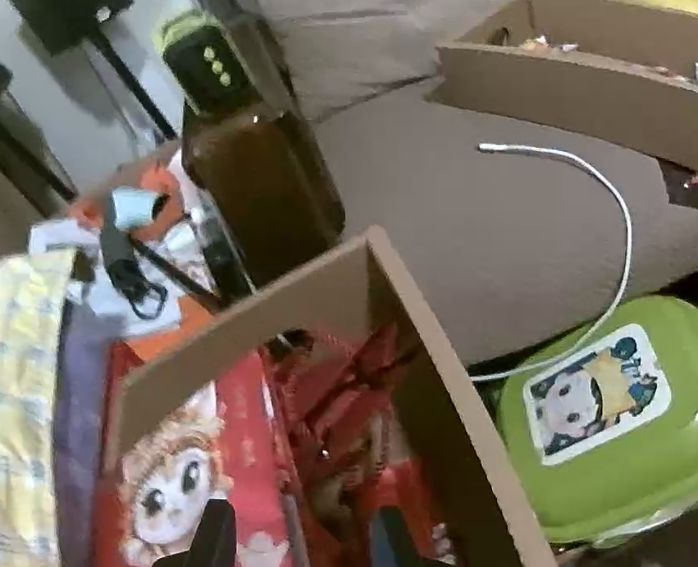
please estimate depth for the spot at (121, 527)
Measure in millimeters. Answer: It's roughly 232mm from the lens.
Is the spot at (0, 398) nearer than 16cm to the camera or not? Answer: no
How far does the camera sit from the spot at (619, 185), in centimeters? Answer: 43.6cm.
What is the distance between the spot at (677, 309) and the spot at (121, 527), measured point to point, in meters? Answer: Roughly 0.499m in a straight line.
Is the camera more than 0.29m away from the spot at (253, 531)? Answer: no
